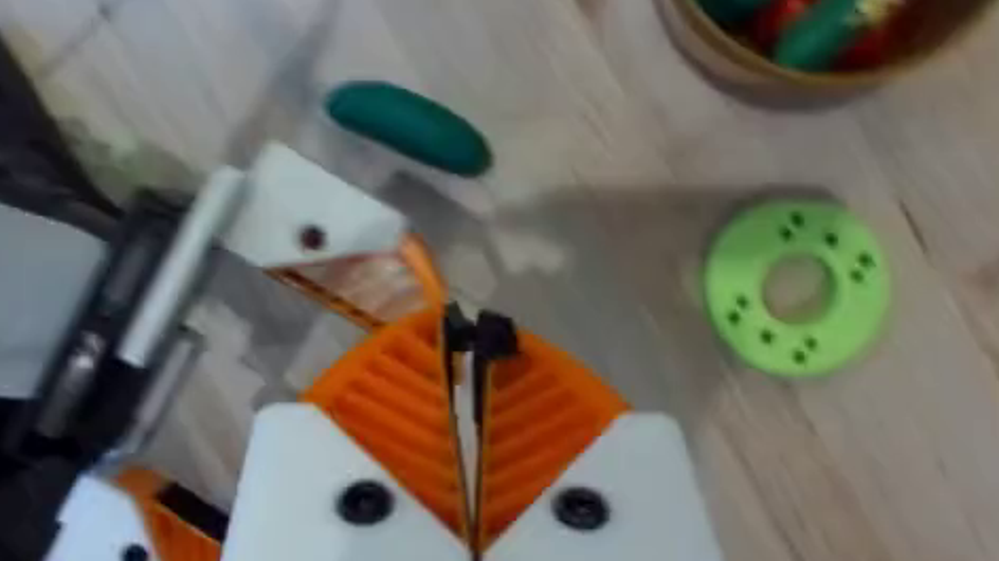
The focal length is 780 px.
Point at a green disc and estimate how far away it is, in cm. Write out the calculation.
Position in the image: (784, 231)
Endpoints: (705, 288), (889, 288)
Span in the image = 889 - 705 = 184 px
True span ≈ 8.8 cm
Depth = focal length · true span / span in the image = 780 · 8.8 / 184 = 37.3 cm
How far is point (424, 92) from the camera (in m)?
0.419
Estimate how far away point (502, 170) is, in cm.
41.9
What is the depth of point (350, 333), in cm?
44.0
